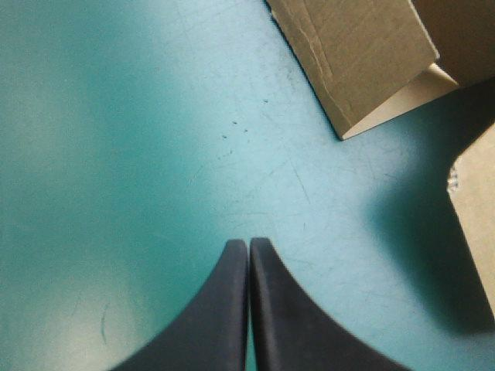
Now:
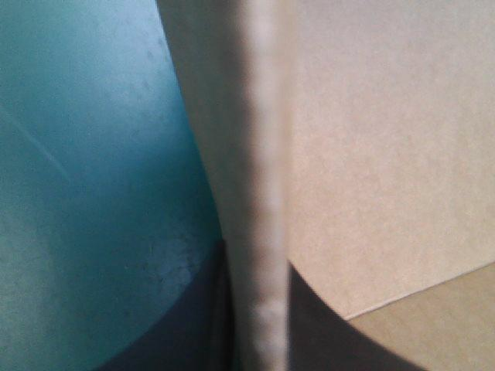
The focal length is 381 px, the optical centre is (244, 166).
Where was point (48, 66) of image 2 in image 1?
out of view
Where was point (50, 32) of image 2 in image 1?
out of view
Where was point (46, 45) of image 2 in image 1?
out of view
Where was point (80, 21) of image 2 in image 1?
out of view
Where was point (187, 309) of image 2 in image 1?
on the gripper
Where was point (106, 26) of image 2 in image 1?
out of view
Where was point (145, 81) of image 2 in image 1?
out of view
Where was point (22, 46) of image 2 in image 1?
out of view
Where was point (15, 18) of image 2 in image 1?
out of view
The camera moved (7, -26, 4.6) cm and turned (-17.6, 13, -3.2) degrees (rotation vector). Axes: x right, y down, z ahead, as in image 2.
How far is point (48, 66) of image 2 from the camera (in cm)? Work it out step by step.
Match in image 1: out of view, so can't triangulate
Depth ≈ 21.2 cm
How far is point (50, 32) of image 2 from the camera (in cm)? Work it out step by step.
Match in image 1: out of view, so can't triangulate
Depth ≈ 21.1 cm
